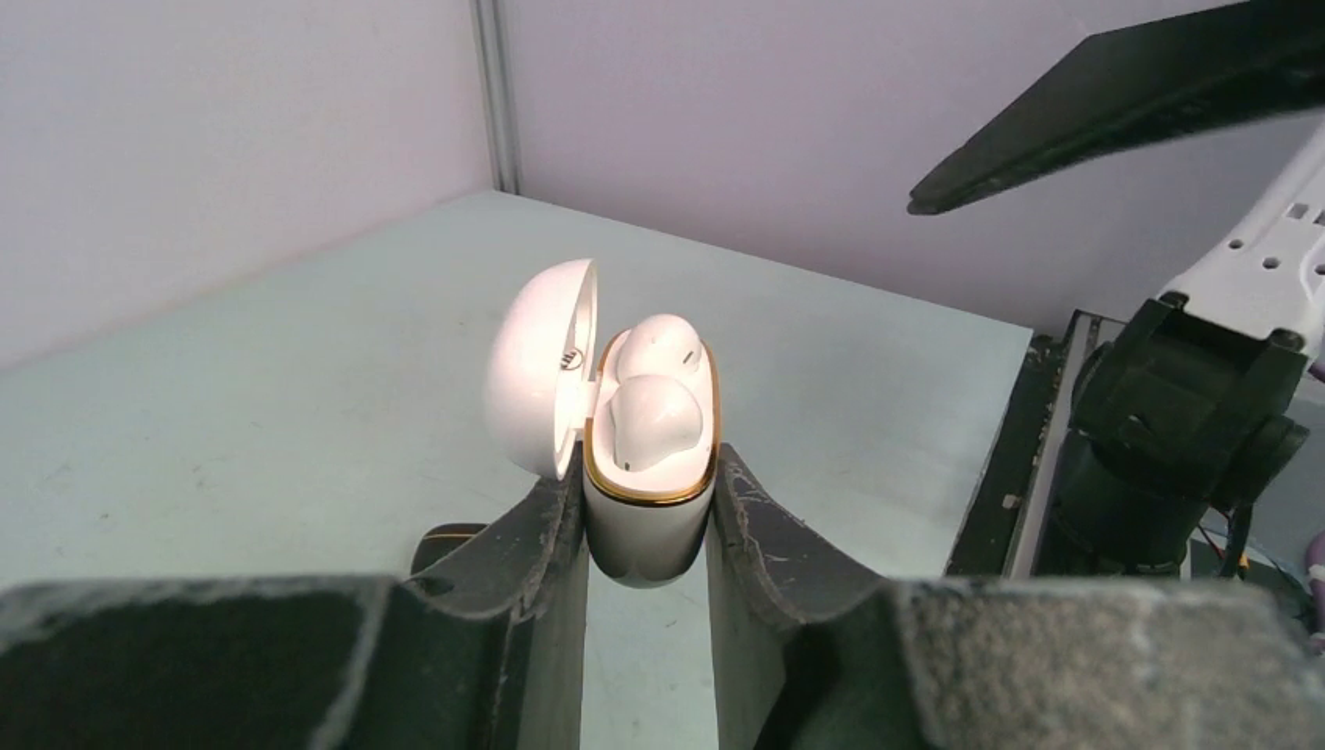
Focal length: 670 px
Q: need width of the white earbud at [655, 407]
A: The width across the white earbud at [655, 407] works out to 1.5 centimeters.
